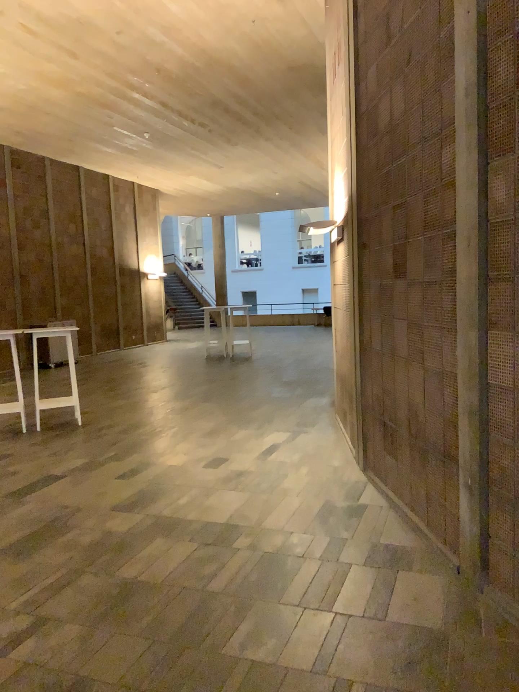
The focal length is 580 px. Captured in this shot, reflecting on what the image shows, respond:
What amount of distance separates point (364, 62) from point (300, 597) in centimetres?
362

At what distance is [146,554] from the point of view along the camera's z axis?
134 inches

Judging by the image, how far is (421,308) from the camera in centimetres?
338

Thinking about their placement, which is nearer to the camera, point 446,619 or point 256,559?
point 446,619

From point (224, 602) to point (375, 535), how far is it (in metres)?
1.14

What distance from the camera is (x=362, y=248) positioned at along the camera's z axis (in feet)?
14.8

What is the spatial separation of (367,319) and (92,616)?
282 cm

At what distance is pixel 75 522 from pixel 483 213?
3179 millimetres

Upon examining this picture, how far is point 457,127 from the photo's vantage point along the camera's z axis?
9.05ft

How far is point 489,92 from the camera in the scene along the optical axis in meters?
2.56

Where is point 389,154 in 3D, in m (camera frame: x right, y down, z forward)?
(0.85, -1.25, 3.81)

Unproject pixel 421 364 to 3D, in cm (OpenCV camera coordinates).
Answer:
(96, 12, 344)

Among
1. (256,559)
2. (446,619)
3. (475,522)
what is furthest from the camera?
(256,559)

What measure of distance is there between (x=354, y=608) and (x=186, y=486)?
2.03m

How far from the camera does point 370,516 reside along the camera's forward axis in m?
3.86

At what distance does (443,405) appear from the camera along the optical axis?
3.17 m

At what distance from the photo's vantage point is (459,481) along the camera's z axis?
9.63ft

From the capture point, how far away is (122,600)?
2.92 m

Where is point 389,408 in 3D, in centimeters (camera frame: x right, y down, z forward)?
(91, 45, 406)

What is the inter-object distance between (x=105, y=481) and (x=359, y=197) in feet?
9.99

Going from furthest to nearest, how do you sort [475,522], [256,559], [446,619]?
1. [256,559]
2. [475,522]
3. [446,619]
